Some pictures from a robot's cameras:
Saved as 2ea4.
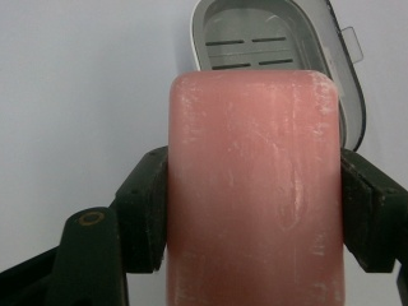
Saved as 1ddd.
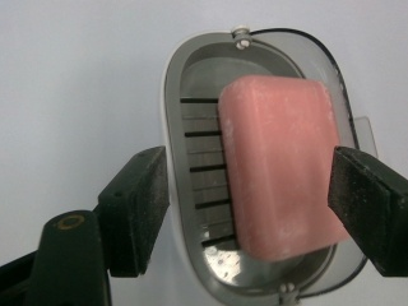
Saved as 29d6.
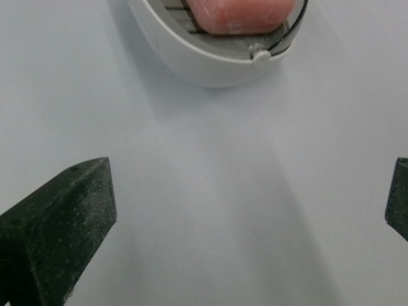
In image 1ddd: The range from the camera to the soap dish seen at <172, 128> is 0.12 metres.
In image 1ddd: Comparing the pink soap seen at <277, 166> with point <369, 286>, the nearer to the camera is the pink soap seen at <277, 166>.
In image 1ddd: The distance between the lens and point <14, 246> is 0.18 metres.
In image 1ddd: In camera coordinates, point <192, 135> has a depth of 0.13 metres.
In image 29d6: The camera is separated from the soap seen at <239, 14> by 0.13 metres.
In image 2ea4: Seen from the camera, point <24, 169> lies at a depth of 0.21 metres.
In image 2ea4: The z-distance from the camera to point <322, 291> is 0.08 metres.
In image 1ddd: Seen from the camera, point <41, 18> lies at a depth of 0.21 metres.
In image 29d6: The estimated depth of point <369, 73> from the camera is 0.17 metres.
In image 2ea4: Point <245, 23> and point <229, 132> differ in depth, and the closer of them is point <229, 132>.
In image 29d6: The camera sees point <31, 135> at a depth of 0.18 metres.
